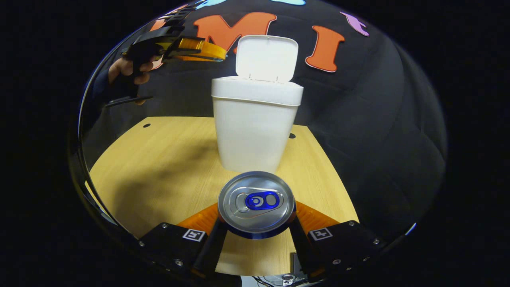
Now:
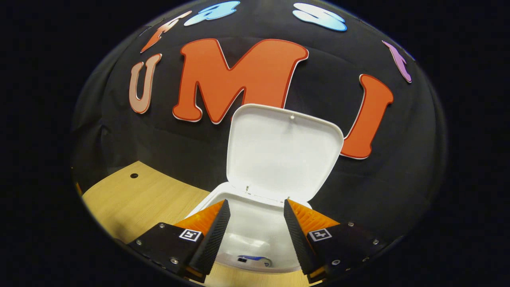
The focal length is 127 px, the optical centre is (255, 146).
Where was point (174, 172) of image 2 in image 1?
[185, 108]
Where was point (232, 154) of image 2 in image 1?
[239, 60]
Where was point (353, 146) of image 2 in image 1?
[319, 62]
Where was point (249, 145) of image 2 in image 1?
[249, 53]
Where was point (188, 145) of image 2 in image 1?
[200, 76]
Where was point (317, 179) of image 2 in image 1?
[290, 65]
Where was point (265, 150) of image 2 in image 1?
[258, 54]
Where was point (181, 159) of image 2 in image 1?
[194, 91]
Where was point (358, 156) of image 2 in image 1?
[326, 69]
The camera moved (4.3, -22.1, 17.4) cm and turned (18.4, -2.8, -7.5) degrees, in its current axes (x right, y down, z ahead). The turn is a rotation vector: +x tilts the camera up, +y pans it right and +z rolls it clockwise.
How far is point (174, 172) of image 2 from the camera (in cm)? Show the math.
Match in image 1: (185, 108)
Lens distortion: too large to triangulate
Depth ≈ 50.6 cm
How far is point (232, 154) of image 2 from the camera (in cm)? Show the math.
Match in image 1: (239, 60)
Lens distortion: too large to triangulate
Depth ≈ 23.1 cm
